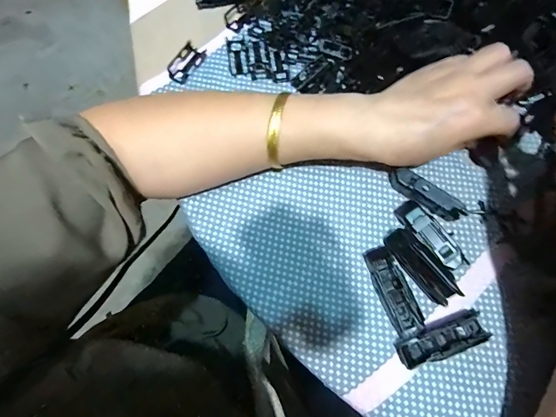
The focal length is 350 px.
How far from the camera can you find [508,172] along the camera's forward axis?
291 mm

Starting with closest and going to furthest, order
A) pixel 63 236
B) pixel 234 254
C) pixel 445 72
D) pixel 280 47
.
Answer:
pixel 63 236 < pixel 445 72 < pixel 234 254 < pixel 280 47

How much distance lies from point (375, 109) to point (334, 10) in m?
0.135

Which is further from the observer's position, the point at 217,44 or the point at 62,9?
the point at 62,9

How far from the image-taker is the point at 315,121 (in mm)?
257

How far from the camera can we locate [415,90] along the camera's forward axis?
0.248 m

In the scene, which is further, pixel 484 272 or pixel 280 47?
pixel 280 47

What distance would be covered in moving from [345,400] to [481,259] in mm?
152

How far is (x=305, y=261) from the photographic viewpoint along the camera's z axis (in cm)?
27.8

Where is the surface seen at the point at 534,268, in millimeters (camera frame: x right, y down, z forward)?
(200, 46, 260)

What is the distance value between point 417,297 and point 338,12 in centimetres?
26.3

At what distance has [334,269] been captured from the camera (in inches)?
10.84

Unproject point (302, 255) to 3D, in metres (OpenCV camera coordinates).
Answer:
(0.020, 0.038, 0.279)

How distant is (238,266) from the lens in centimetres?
28.1

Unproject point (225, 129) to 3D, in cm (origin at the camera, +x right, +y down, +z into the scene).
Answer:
(-4.0, -6.1, 27.5)

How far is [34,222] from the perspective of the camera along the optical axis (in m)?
0.214

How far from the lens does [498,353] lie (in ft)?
0.811

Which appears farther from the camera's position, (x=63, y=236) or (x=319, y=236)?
(x=319, y=236)

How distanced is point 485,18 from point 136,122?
302 millimetres

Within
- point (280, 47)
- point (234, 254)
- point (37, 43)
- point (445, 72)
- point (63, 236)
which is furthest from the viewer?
point (37, 43)

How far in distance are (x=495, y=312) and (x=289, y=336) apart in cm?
15.9

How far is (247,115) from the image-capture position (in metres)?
0.273

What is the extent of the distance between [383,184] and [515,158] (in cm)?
11.8
